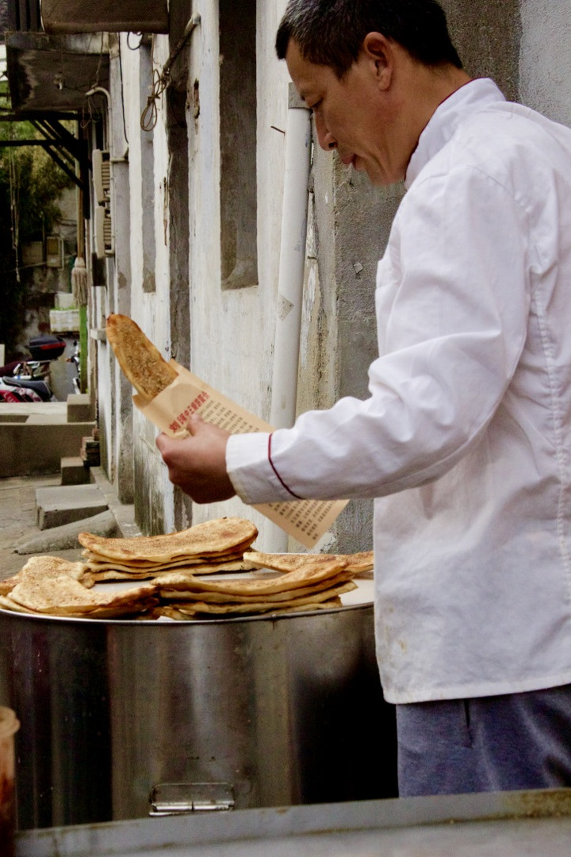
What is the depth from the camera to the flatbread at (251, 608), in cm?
223.6
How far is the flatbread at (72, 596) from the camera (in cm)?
224.2
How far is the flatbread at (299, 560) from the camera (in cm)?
256.2
